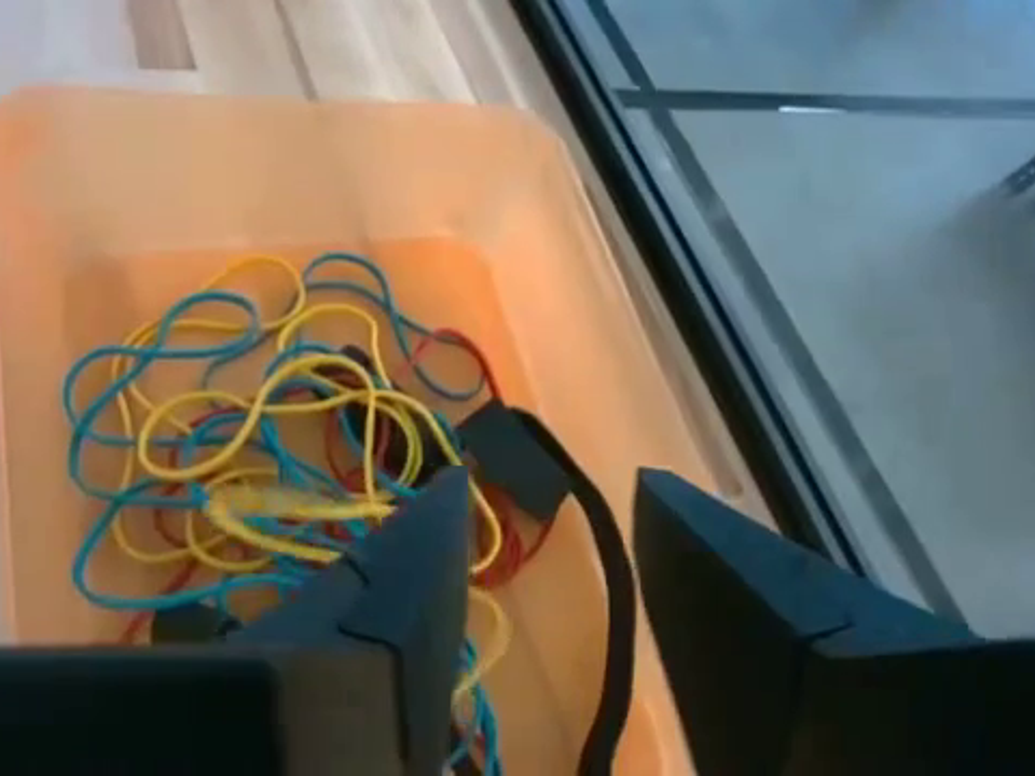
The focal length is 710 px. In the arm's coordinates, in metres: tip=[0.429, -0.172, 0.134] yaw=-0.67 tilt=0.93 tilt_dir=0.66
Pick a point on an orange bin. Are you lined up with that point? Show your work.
Orange bin: pixel (145, 186)
Spot straight below the gripper: (396, 656)
Offset right in the picture ≈ -0.104 m
Offset up in the picture ≈ 0.139 m
Picture right, in the arm's axes = (cos(yaw), sin(yaw)) = (cos(-0.67), sin(-0.67)) = (0.784, -0.621)
Picture up, in the arm's axes = (-sin(yaw), cos(yaw)) = (0.621, 0.784)
Move = offset right * picture right + offset up * picture up = -0.104 * (0.784, -0.621) + 0.139 * (0.621, 0.784) = (0.005, 0.174) m
Goal = tip + move = (0.429, -0.172) + (0.005, 0.174) = (0.434, 0.002) m
Length of the move = sqrt(0.005^2 + 0.174^2) = 0.174 m
Lined up (within 0.02 m)? 0.174 >= 0.02, so no
